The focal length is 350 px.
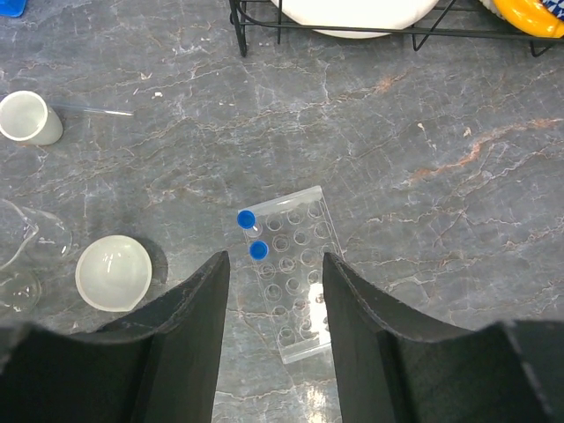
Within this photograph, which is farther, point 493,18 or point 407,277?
point 493,18

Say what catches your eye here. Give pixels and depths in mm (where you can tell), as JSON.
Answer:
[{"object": "glass flask", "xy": [22, 248]}, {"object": "clear plastic rack", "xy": [295, 282]}, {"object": "small white cup", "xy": [31, 117], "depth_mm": 315}, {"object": "white dish", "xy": [113, 272], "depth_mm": 304}]

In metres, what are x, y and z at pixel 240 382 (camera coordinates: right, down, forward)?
(-0.036, 0.152, 0.306)

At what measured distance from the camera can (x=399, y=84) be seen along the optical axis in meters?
0.353

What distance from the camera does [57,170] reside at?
0.332 metres

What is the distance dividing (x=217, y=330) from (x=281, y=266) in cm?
20.6

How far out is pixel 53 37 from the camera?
354mm

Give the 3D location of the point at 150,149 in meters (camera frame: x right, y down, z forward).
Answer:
(-0.128, -0.062, 0.337)

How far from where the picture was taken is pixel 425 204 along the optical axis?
0.334 meters

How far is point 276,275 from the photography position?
320mm

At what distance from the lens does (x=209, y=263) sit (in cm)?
12.5

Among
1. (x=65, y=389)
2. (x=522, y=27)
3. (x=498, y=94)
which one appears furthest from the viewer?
(x=498, y=94)

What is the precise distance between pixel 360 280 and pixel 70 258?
30.7cm

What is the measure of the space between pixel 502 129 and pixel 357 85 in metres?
0.155

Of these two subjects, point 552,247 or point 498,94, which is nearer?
point 552,247

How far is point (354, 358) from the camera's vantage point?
8.7 centimetres

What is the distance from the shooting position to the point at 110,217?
0.326 metres

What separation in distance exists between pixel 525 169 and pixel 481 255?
0.100 meters
